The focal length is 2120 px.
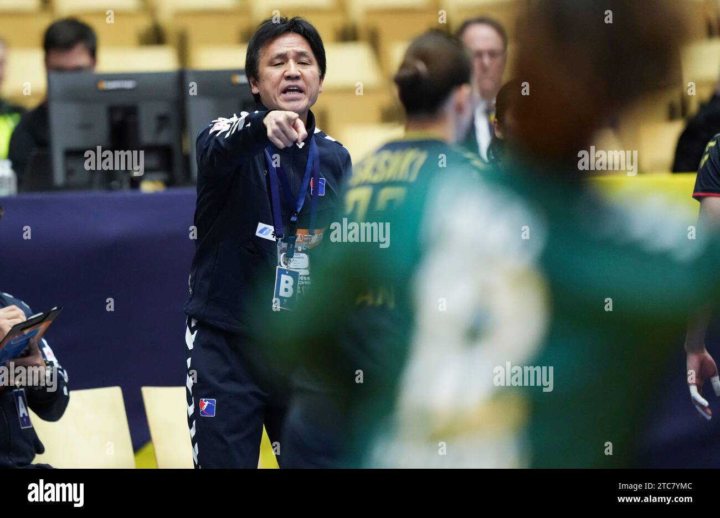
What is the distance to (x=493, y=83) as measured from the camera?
8031 mm

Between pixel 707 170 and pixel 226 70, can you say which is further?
pixel 226 70

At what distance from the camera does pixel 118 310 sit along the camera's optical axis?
791cm

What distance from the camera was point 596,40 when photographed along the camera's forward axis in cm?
516

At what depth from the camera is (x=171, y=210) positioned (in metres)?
7.95

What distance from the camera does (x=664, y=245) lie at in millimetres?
6602

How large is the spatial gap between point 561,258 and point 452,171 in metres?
0.70

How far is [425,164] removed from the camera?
559 cm

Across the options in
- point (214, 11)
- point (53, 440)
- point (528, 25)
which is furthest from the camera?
point (214, 11)

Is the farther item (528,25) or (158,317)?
(158,317)

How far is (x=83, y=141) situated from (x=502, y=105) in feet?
10.2

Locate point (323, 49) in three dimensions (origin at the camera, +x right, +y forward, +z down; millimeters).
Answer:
(-105, 6039, -598)

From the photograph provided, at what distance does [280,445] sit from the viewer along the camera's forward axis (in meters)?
6.00

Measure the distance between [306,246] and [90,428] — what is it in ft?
6.82

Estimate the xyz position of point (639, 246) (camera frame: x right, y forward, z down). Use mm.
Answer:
(850, 6430, -38)

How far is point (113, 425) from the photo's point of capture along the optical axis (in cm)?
776

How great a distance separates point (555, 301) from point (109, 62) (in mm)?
5865

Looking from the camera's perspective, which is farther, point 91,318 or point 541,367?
point 91,318

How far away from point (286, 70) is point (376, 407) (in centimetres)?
103

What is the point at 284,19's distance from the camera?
19.6ft

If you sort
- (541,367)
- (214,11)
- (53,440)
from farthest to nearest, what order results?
1. (214,11)
2. (53,440)
3. (541,367)

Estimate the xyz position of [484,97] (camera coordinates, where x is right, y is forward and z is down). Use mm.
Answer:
(489, 8336, -638)

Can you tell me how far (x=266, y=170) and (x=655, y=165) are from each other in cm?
150
